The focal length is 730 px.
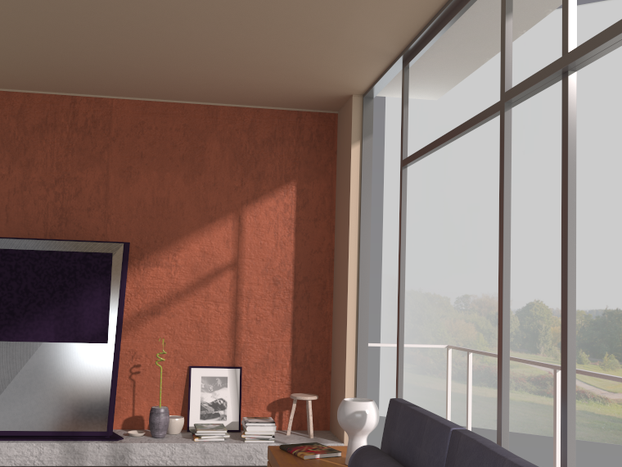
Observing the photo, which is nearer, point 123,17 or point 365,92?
point 123,17

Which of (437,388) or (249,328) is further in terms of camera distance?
(437,388)

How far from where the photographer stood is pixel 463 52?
5060 millimetres

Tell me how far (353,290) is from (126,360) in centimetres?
205

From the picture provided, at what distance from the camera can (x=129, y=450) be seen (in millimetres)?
5582

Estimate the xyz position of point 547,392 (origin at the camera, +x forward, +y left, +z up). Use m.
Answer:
(21.36, -6.89, -4.65)

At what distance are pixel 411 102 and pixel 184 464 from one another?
2016cm

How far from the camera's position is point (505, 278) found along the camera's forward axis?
3.36 metres

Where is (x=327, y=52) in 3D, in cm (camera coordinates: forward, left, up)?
(512, -12, 127)

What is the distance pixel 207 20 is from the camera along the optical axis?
456 cm

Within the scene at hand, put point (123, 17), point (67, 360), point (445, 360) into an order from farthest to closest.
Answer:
point (445, 360) → point (67, 360) → point (123, 17)

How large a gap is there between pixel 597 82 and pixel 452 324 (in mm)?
8335

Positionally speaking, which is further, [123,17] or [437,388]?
[437,388]

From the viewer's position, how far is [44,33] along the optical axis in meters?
4.84

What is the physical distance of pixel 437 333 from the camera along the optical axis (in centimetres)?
2316

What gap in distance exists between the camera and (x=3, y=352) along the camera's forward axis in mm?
5600

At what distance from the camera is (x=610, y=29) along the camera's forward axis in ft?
8.53

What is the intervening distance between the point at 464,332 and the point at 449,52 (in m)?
18.6

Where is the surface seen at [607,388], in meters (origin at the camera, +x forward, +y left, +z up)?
(20.59, -8.32, -4.36)

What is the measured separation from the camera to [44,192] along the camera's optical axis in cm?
619

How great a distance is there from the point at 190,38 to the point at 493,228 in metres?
18.9

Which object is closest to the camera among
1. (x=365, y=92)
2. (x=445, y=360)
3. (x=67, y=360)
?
(x=67, y=360)

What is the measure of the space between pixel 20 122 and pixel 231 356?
8.96 feet
